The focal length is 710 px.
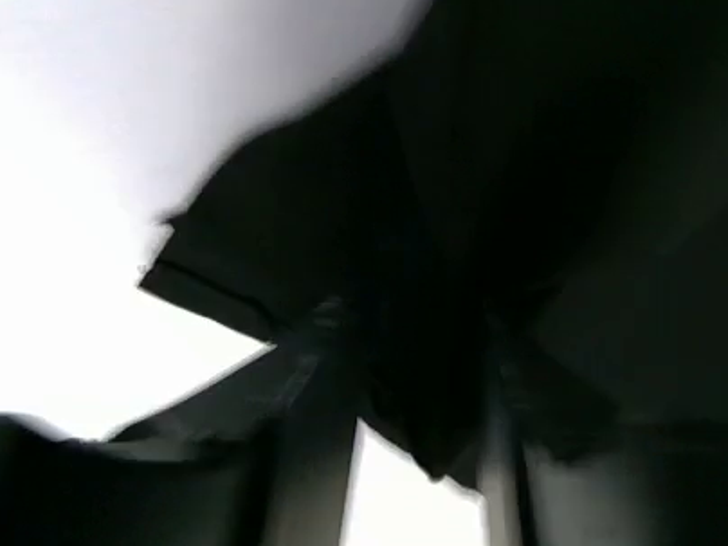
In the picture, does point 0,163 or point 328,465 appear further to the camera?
point 0,163

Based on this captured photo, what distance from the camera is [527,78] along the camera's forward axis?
13.0 cm

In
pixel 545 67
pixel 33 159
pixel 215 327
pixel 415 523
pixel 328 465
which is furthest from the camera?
pixel 415 523

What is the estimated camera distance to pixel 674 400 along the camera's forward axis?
175 mm

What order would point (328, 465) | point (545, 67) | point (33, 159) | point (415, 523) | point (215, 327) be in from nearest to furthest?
point (328, 465), point (545, 67), point (33, 159), point (215, 327), point (415, 523)

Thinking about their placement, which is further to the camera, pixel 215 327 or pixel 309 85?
pixel 215 327

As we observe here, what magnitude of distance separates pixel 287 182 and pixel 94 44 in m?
0.044

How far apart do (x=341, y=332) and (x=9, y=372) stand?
10.7 centimetres

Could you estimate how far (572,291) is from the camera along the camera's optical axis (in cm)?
15.6

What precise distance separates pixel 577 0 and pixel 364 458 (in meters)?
0.136

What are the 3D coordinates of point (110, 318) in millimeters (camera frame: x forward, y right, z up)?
(173, -58, -10)

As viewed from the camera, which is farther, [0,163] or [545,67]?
[0,163]

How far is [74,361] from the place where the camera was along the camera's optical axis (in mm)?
182

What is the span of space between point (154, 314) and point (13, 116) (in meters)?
0.053

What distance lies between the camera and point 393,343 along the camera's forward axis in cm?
15.2

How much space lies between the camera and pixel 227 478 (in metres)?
0.060

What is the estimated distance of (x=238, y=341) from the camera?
0.177m

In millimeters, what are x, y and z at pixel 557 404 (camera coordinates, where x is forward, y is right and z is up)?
(85, 24, -16)

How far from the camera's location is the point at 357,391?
0.135 metres

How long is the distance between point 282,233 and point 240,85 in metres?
0.033

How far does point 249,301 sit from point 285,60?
0.189 feet

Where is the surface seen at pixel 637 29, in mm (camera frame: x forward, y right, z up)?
(123, 50, 45)

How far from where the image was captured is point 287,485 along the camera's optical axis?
3.18 inches
